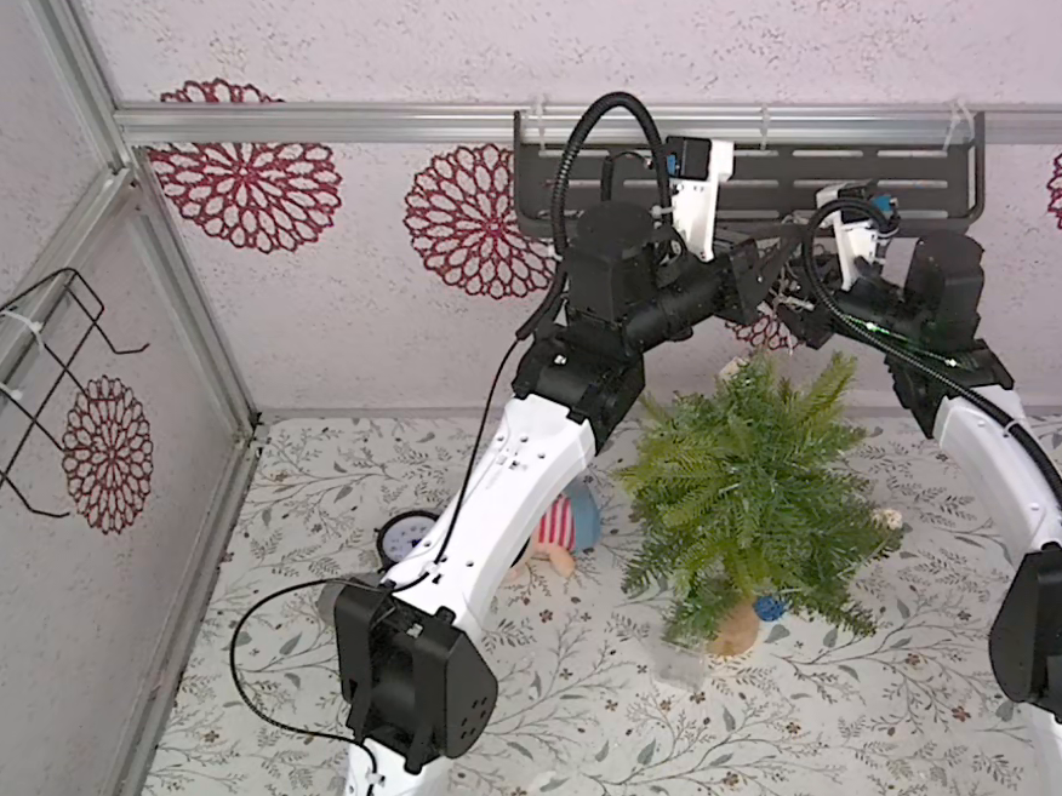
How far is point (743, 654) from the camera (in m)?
0.996
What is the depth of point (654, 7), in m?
0.872
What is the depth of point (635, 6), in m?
0.872
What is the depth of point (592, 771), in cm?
92.0
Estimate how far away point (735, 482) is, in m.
0.772
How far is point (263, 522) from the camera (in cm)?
112.6
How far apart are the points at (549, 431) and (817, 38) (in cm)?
54.3
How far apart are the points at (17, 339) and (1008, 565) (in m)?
1.051
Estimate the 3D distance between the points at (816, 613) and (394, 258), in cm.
65.8
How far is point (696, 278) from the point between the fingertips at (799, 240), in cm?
11.9
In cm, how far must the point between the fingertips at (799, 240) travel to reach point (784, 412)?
14.8
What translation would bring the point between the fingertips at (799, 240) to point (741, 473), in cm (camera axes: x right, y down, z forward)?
-5.1, 20.0, -0.6
